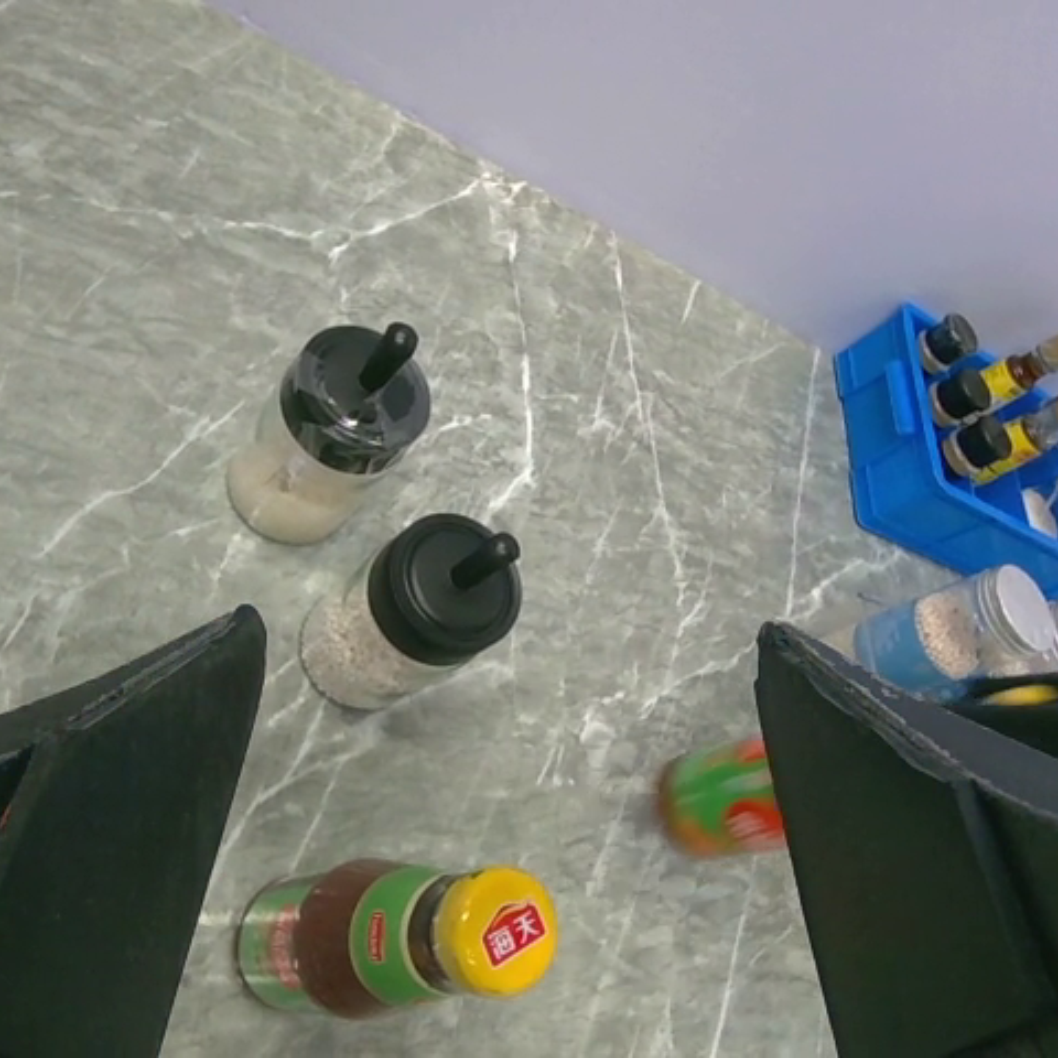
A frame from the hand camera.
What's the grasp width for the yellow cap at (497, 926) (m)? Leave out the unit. 0.033
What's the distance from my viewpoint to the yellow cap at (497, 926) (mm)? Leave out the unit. 228
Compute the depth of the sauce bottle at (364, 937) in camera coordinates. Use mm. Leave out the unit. 261
